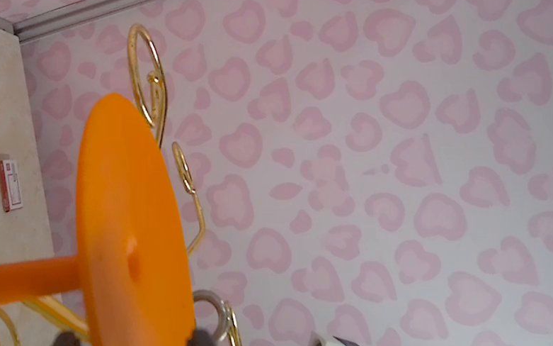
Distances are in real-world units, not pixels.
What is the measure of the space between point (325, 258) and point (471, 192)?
9.37 inches

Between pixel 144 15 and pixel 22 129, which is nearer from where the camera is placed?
pixel 22 129

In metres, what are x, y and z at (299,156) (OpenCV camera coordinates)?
(0.031, -0.029, 0.845)

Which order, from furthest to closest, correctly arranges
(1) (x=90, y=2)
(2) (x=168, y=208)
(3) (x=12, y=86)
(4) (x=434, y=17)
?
(4) (x=434, y=17)
(1) (x=90, y=2)
(3) (x=12, y=86)
(2) (x=168, y=208)

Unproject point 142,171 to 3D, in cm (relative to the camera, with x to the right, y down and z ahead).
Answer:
(-3.3, 0.0, 11.7)

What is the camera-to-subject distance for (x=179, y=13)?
819mm

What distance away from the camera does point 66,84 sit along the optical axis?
82.3 cm

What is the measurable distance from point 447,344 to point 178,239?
2.648ft

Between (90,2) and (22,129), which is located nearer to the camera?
(22,129)

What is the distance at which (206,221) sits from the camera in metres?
0.839

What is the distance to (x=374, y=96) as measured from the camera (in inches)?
33.21

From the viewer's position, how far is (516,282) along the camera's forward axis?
870 millimetres

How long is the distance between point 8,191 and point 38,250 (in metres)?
0.125

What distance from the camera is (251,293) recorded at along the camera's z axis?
0.857 m

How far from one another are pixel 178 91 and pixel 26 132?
27.4 cm

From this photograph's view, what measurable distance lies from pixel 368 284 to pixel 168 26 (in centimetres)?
51.3

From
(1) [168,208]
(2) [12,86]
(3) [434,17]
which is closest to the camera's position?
(1) [168,208]

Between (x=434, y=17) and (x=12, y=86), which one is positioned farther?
(x=434, y=17)

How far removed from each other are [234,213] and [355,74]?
296 millimetres

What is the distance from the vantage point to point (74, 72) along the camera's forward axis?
82.2 centimetres

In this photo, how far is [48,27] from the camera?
787 millimetres

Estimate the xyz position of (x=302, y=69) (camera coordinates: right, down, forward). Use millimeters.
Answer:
(40, -164, 836)

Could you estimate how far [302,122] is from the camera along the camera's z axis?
842 mm
